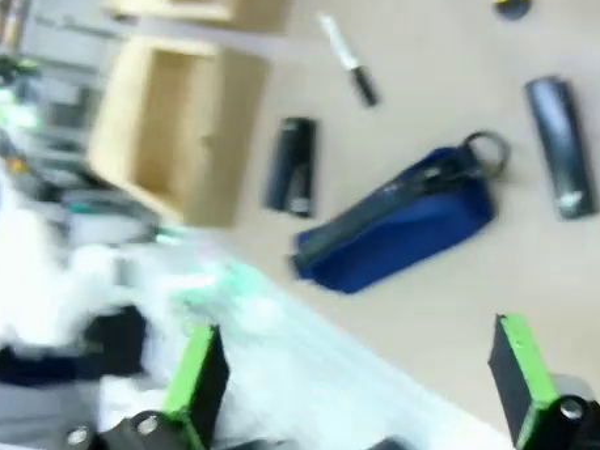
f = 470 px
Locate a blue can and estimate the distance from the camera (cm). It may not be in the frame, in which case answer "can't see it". can't see it
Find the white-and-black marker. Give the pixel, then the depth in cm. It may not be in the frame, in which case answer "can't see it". 347,62, 53 centimeters
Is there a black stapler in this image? Yep.
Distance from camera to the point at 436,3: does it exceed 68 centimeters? Nope.
